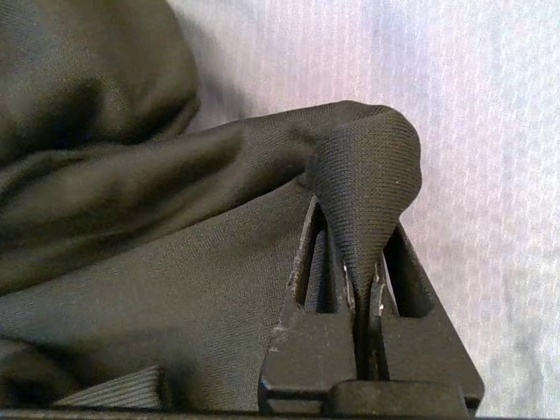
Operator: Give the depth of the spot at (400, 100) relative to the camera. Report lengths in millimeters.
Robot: The depth is 190 mm.
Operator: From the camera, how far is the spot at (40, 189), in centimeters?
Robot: It's 15.8 cm away.
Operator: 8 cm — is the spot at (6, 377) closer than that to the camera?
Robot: no
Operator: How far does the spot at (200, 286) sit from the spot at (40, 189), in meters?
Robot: 0.074 m or so.
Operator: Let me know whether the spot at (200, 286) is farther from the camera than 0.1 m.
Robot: yes
